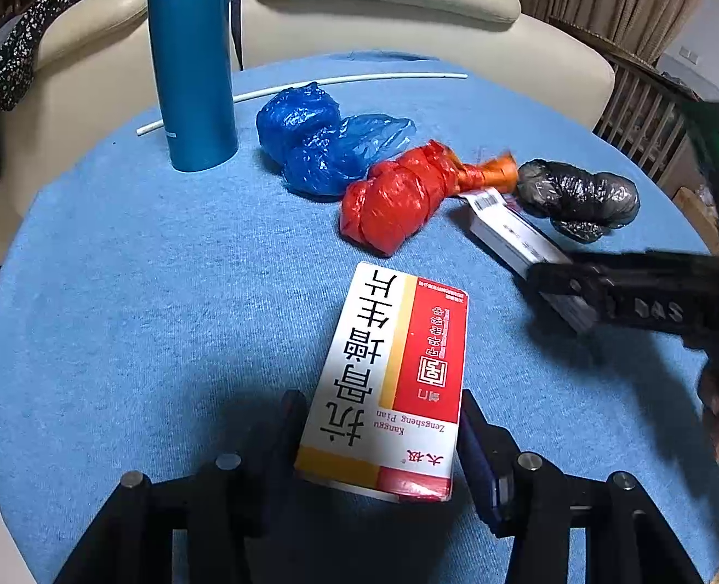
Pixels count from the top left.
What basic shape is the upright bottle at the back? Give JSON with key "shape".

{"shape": "cylinder"}

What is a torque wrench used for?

It tightens a bolt or nut to a specific torque.

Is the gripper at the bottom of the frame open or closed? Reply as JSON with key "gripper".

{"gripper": "open"}

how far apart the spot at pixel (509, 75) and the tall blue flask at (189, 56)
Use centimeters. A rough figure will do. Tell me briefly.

67 cm

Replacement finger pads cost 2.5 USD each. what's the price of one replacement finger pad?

One replacement finger pad costs 2.5 USD.

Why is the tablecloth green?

It's blue, not green.

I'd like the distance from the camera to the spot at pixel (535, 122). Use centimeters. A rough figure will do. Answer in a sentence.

Its depth is about 42 cm.

